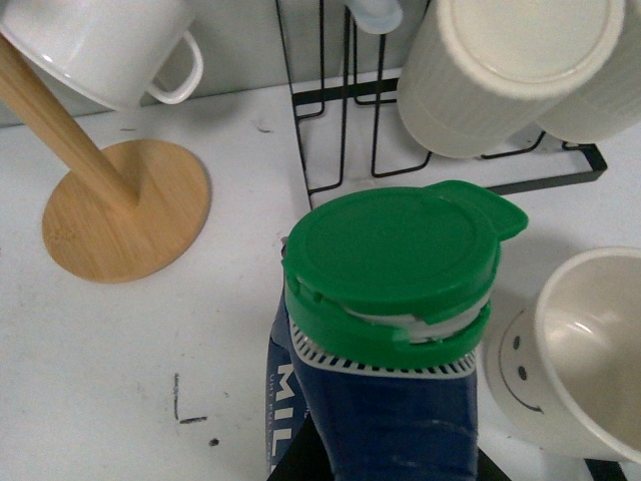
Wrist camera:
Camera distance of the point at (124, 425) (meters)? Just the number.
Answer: 0.243
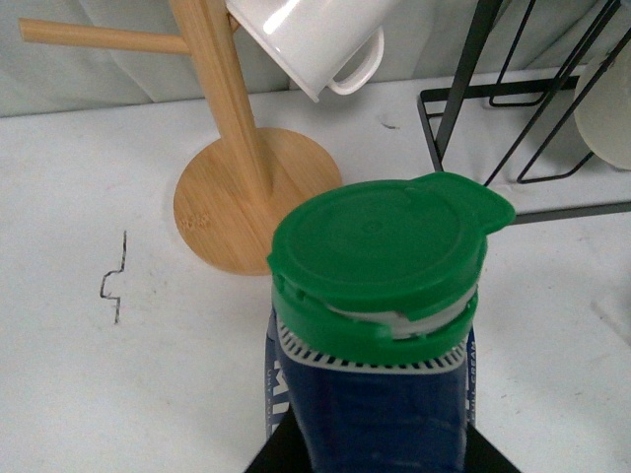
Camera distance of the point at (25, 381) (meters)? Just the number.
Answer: 0.252
